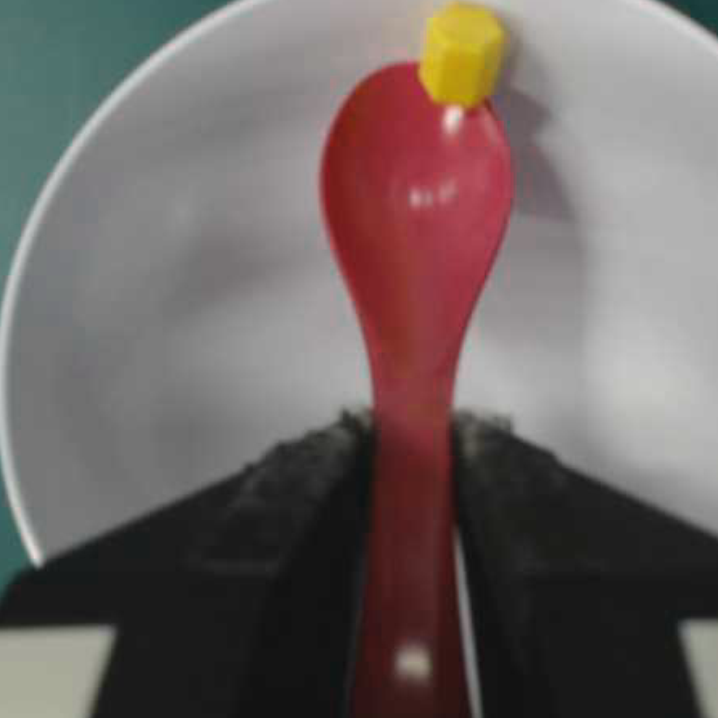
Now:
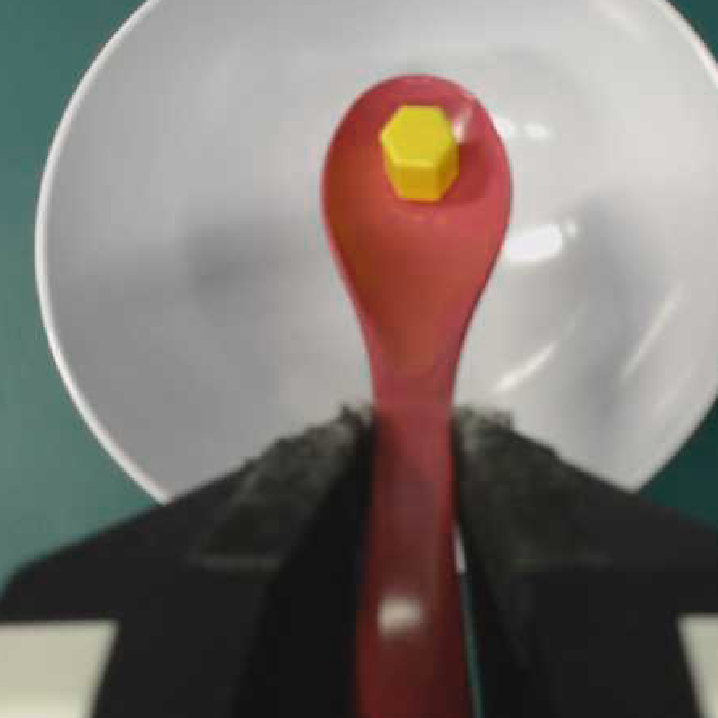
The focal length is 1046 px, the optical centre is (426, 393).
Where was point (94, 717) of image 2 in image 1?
on the gripper
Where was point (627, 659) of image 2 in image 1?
on the gripper
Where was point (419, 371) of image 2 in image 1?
moved
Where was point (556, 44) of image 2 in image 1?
[636, 134]
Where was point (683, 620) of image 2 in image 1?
on the gripper
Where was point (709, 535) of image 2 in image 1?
on the gripper
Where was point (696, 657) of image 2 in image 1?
on the gripper
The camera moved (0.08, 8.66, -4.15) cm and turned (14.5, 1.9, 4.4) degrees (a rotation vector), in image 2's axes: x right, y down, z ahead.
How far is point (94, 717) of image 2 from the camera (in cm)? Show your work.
Match in image 1: it moves with the camera, so can't triangulate
Estimated depth ≈ 6.9 cm
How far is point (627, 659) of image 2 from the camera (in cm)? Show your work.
Match in image 1: it moves with the camera, so can't triangulate
Estimated depth ≈ 7.6 cm
